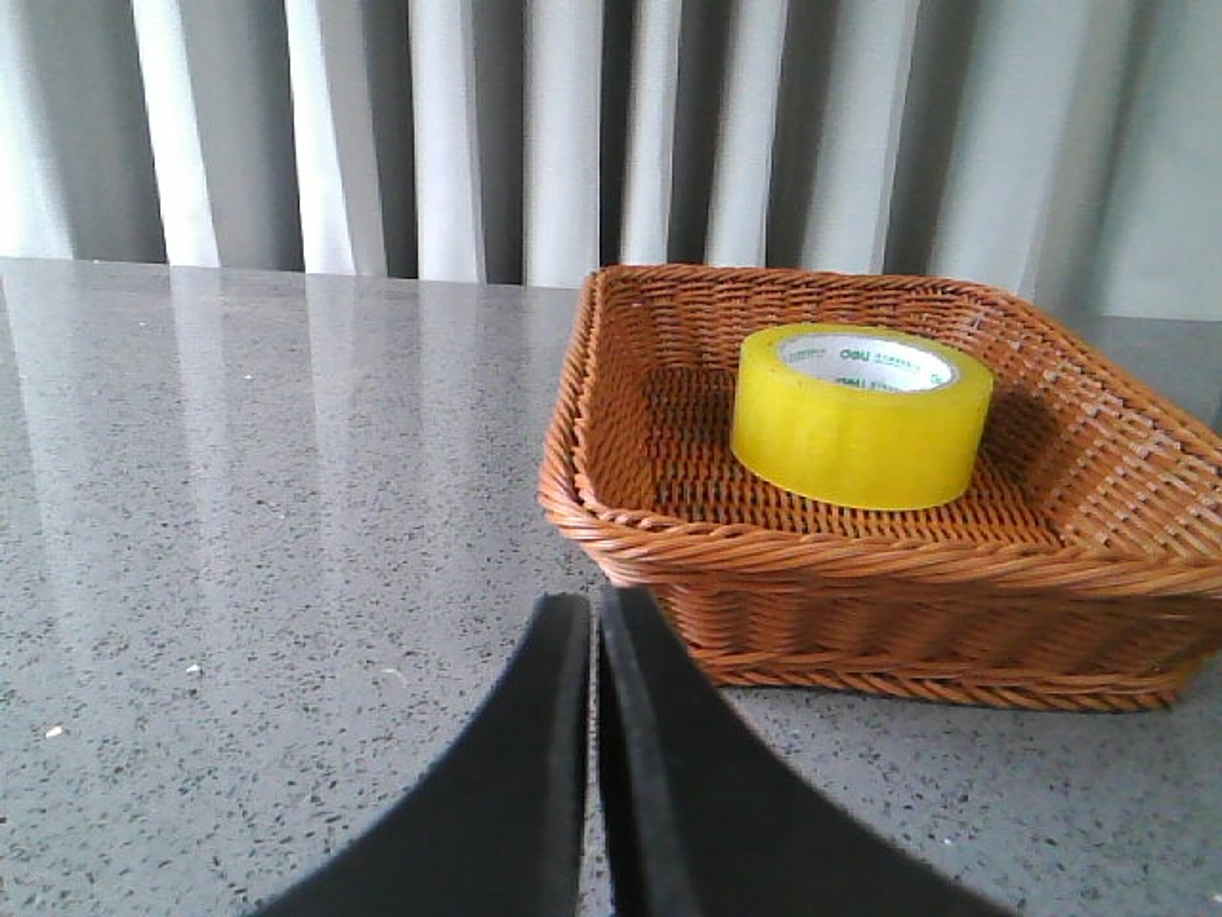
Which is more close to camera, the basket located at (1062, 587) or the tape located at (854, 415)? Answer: It looks like the basket is nearer.
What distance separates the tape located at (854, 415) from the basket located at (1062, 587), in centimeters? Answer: Close to 14.4 cm.
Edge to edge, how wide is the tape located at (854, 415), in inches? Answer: Around 4.3 in, I'd say.
